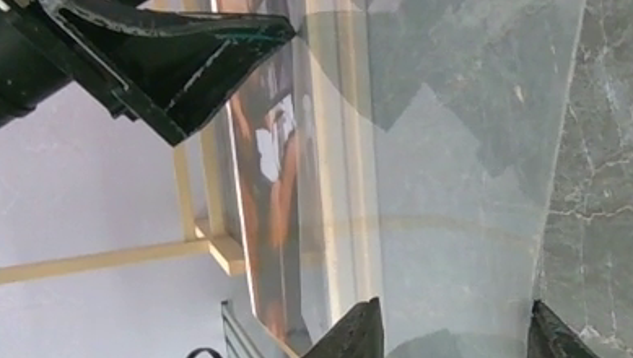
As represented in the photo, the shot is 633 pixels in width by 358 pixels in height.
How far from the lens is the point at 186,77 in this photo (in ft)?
1.205

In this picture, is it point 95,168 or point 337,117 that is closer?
point 337,117

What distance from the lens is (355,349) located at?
0.364ft

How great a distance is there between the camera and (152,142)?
2.835 feet

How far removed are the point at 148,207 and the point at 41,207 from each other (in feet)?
0.358

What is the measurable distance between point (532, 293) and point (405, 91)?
0.338 feet

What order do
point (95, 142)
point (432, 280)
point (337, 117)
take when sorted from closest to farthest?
point (432, 280)
point (337, 117)
point (95, 142)

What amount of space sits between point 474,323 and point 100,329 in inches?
28.22

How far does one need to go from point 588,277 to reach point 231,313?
2.287ft

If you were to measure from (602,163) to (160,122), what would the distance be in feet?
0.824

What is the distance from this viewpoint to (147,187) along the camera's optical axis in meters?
0.869

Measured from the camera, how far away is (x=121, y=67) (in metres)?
0.348

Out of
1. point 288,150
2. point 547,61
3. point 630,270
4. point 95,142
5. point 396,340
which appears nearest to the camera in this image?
point 630,270

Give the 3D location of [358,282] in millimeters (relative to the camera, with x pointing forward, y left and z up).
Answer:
(329, -21, -48)

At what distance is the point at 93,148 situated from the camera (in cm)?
85.0

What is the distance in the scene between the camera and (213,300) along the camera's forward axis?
901 millimetres

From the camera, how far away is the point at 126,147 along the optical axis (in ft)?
2.813

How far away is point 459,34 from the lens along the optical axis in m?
0.222

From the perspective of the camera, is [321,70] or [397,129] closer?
[397,129]

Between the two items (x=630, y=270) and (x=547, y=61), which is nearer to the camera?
(x=630, y=270)

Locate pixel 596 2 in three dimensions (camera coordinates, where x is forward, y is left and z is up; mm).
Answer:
(157, -65, 41)

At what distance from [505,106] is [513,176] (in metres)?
0.020

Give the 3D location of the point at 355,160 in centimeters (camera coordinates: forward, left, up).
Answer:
(32.1, -1.9, 0.8)
